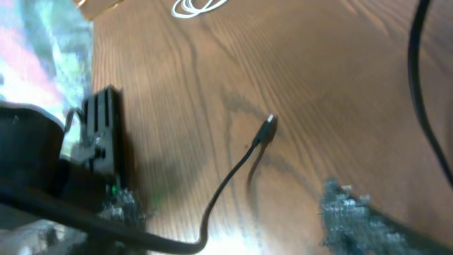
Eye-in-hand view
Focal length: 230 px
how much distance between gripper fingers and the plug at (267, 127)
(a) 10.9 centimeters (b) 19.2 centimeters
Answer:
b
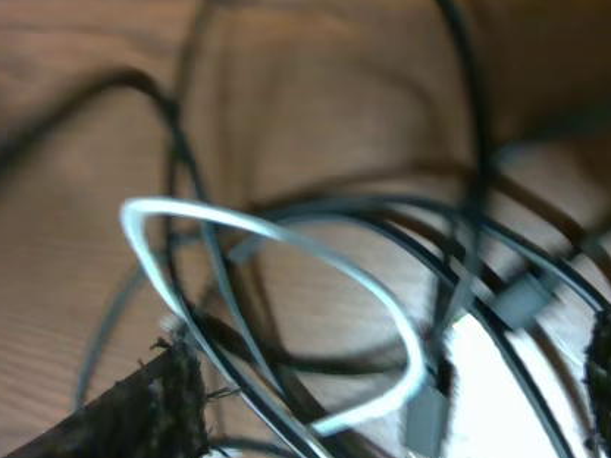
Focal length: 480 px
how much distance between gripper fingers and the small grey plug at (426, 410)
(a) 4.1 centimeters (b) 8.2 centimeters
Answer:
b
